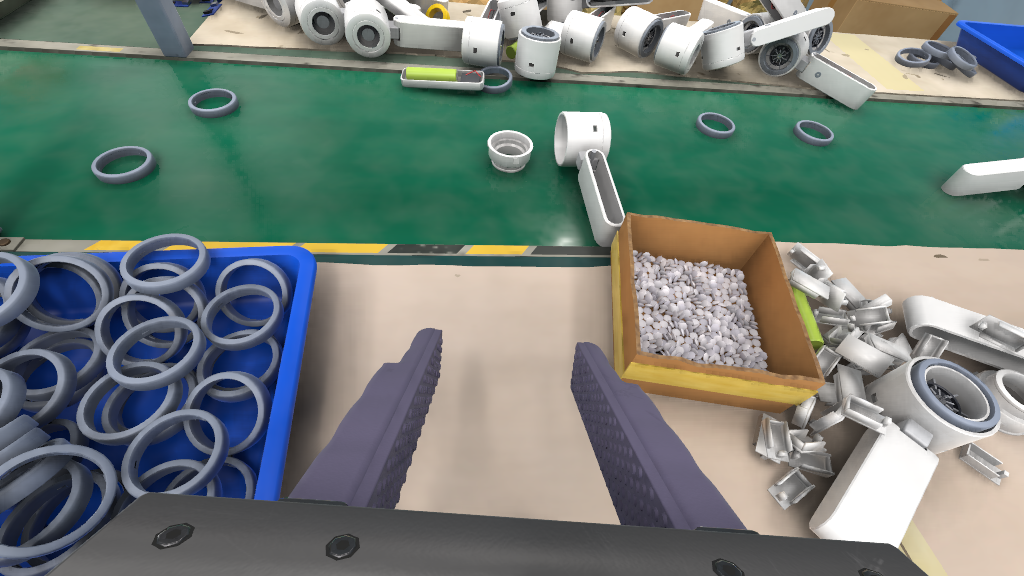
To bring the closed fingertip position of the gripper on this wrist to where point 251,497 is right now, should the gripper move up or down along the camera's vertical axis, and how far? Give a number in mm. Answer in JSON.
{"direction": "down", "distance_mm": 86}

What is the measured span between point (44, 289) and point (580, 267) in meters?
0.403

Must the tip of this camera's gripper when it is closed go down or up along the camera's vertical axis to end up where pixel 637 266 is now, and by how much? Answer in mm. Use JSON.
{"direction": "up", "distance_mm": 54}

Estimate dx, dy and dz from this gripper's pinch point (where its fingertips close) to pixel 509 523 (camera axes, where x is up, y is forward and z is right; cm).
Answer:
(-0.5, -13.5, 0.2)

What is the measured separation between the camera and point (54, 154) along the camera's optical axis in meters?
0.427

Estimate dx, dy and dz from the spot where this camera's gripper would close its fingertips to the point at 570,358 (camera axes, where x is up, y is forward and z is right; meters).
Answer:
(-0.021, 0.128, 0.048)

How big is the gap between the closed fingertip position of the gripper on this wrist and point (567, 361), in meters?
0.136

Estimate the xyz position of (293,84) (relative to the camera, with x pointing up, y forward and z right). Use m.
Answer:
(0.259, 0.545, -0.278)

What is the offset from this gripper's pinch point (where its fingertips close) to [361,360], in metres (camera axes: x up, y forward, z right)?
(-0.019, 0.110, -0.109)

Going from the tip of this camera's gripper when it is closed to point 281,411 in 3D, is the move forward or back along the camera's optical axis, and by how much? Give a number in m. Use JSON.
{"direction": "forward", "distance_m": 0.043}

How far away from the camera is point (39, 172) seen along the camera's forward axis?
410mm

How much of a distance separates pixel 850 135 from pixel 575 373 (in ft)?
2.141

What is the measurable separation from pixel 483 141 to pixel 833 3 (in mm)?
2460

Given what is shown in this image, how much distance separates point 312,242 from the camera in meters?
0.390

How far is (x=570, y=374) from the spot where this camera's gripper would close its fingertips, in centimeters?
13.2

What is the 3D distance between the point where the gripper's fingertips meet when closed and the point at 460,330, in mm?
139

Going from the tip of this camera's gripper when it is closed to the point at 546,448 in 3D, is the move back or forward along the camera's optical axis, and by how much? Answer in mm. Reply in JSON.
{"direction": "forward", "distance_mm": 84}

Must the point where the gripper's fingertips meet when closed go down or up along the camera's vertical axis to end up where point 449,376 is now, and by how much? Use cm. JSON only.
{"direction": "down", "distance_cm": 3.1}

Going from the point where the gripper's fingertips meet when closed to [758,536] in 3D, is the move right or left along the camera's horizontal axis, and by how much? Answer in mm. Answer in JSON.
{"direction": "right", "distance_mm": 45}

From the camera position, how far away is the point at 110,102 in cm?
48.7
